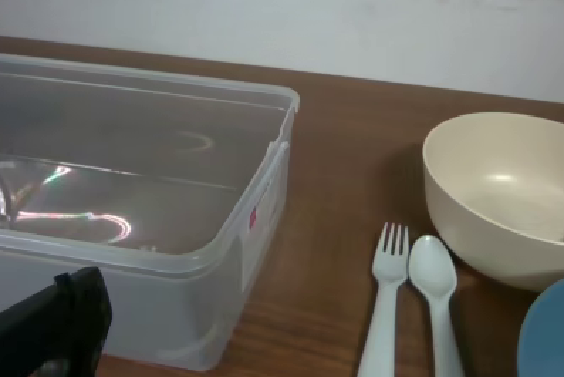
<question>Teleop check — nudging the hand 2 inches forward, would it still be short of the blue bowl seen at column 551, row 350? Yes or no?</question>
<answer>Yes.</answer>
<question>How much more forward travel do the fingers need to be level with the fork, in inches?</question>
<answer>7.4 inches.</answer>
<question>Compute the distance between the fingertips and the container seen at column 66, row 167. Use inches.</question>
<answer>15.8 inches.</answer>
<question>What vertical correction in the tool frame aligns the tool tip with the blue bowl, in inches?</question>
<answer>4.9 inches down.</answer>
<question>Is the blue bowl located on the left relative to the gripper in this image? Yes or no?</question>
<answer>No.</answer>
<question>Exercise: find the lateral displacement from the fingertips to the fork. Use inches.</question>
<answer>1.6 inches right.</answer>
